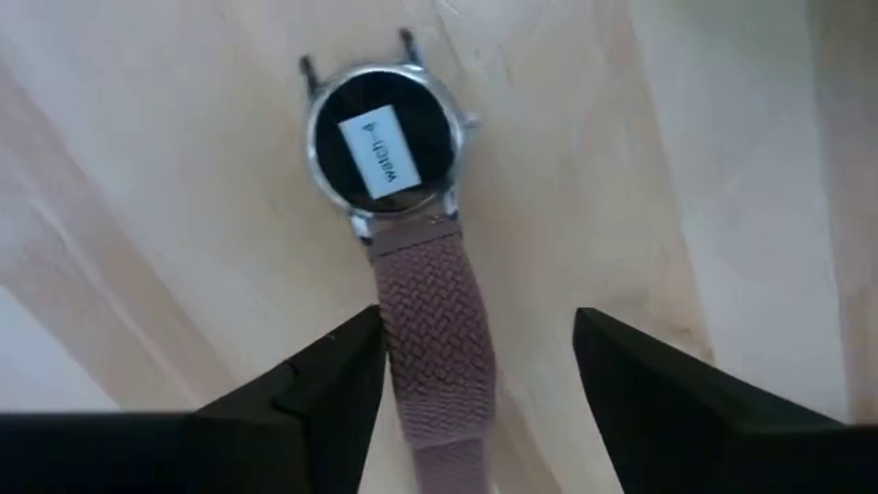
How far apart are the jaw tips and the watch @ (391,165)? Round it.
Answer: roughly 4 centimeters
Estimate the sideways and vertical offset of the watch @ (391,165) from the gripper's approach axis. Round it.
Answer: left: 2 centimeters, up: 4 centimeters
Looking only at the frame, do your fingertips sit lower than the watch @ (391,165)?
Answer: yes
